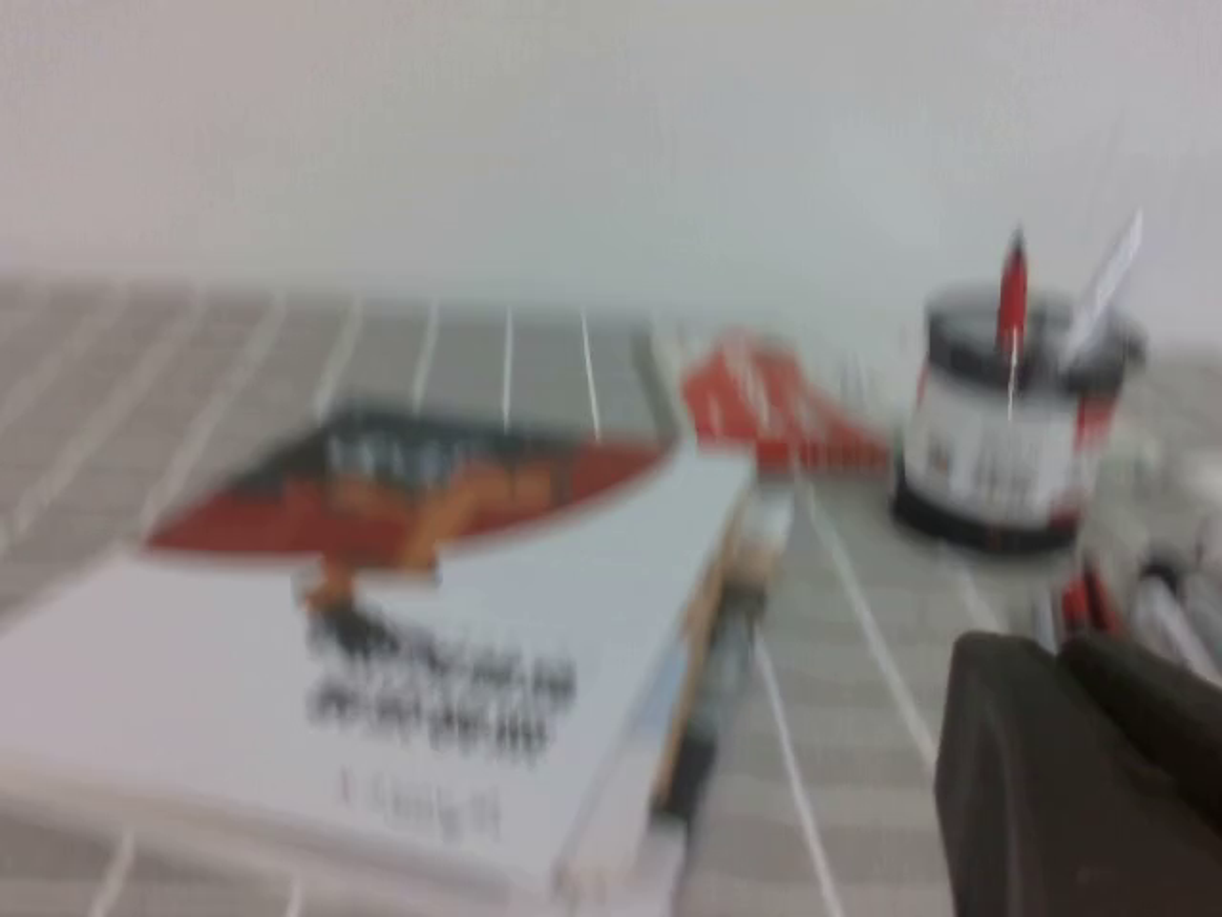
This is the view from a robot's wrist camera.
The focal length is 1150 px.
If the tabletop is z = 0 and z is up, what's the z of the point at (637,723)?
approx. 1.9 cm

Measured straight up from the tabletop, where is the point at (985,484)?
approx. 3.3 cm

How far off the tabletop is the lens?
approx. 23.8 cm

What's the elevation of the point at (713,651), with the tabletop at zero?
approx. 0.0 cm

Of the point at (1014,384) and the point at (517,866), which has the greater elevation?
the point at (1014,384)

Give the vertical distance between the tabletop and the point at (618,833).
approx. 1.8 cm

